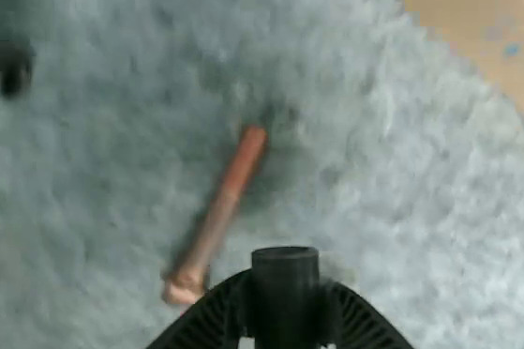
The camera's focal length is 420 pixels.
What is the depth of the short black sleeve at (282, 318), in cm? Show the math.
Real span ≈ 2.2 cm
Opposite edges: (249, 318), (334, 318)
Apparent span = 334 - 249 = 85 px
Distance from the camera = focal length · real span / apparent span = 420 · 2.2 / 85 = 10.9 cm
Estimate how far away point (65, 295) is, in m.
0.17
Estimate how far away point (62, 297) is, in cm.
16.6
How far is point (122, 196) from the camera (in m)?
0.17
